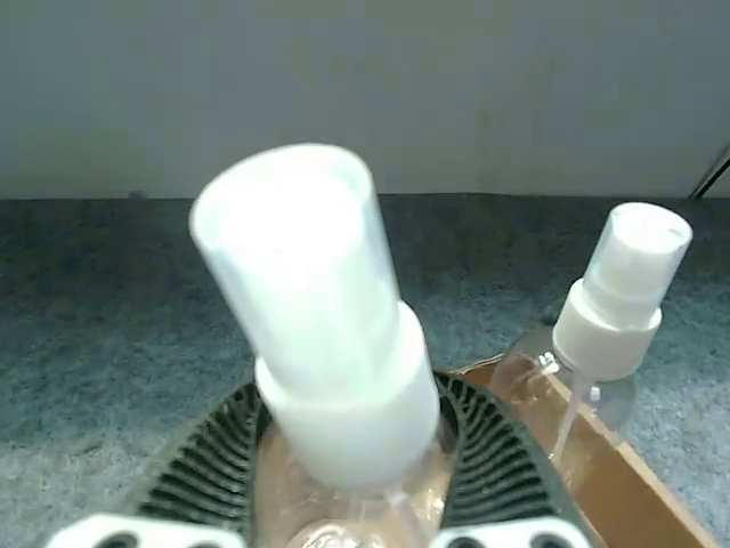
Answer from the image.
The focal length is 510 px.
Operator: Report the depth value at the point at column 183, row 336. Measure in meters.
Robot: 0.259 meters or so.
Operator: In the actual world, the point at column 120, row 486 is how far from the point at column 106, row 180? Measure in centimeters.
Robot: About 19.7 centimeters.
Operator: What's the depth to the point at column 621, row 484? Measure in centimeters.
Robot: Its depth is about 19.2 centimeters.
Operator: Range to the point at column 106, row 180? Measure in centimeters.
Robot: About 32.2 centimeters from the camera.
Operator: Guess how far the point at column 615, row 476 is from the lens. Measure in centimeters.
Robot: Estimated at 19.4 centimeters.
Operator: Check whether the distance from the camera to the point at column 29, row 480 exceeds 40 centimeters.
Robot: No
